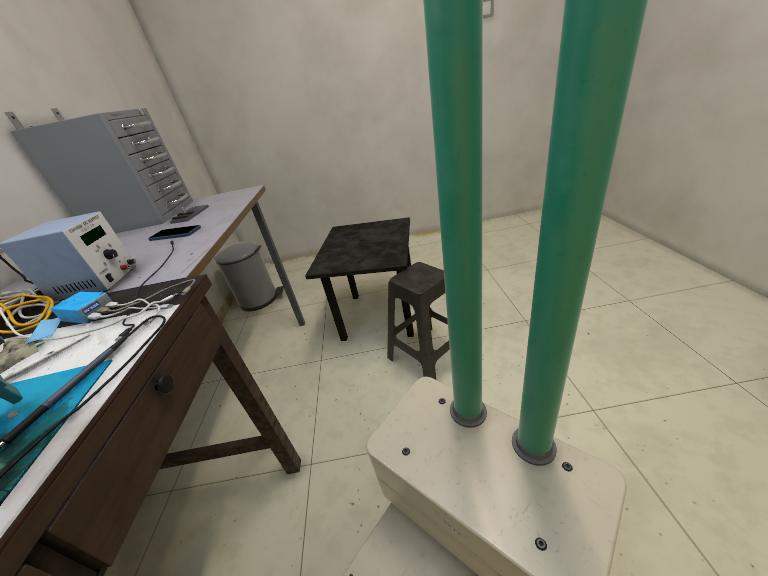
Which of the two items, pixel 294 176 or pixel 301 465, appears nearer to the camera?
pixel 301 465

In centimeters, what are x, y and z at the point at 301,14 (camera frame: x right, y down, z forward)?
(-45.7, -151.4, 175.8)

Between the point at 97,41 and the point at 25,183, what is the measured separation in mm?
872

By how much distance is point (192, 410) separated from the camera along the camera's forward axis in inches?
55.03

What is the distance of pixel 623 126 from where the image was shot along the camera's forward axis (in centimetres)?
194.9

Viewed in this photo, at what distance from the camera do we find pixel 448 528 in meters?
0.593

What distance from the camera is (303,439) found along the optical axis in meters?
1.189

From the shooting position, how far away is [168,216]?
1.194 m

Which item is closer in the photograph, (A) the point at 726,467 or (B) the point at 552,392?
(B) the point at 552,392

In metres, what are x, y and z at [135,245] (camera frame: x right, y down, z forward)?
(-0.781, -0.134, 0.999)

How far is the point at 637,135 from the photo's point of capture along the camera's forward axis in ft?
6.115

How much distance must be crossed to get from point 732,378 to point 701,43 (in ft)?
4.860

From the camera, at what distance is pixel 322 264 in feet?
4.462

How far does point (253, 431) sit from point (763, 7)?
8.383 feet

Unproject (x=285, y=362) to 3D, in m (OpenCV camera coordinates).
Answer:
(-0.481, 0.364, 1.552)

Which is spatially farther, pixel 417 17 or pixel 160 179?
pixel 417 17

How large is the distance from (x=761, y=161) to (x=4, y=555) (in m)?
2.297

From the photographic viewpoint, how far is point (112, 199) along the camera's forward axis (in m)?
1.097

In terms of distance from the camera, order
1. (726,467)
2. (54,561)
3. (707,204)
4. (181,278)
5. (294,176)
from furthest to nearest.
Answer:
1. (294,176)
2. (707,204)
3. (726,467)
4. (181,278)
5. (54,561)

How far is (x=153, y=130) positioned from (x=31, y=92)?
0.337 meters

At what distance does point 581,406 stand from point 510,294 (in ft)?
2.281

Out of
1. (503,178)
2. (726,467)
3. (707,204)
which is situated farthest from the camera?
(503,178)

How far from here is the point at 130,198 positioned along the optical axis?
1.101 metres
